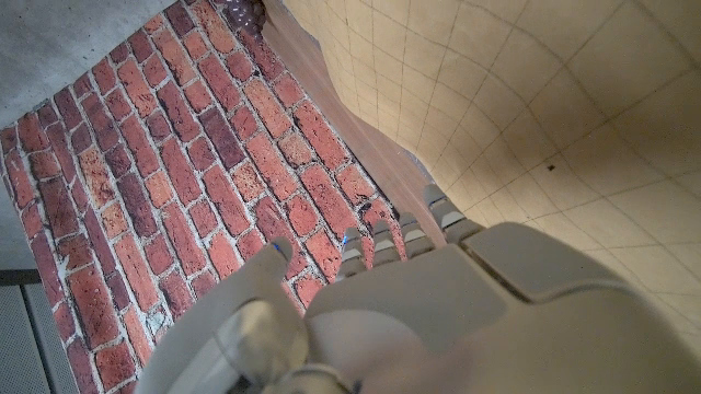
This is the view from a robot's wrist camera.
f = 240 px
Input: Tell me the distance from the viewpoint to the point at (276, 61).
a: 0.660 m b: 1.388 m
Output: a
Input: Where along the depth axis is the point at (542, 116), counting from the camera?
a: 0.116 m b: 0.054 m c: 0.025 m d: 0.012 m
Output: a
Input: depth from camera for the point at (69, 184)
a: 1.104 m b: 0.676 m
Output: b
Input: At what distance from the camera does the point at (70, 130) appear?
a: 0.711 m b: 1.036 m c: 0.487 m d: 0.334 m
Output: a
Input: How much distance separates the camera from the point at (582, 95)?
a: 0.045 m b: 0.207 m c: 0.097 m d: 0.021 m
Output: c
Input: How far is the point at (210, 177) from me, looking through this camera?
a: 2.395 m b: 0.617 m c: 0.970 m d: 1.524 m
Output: b
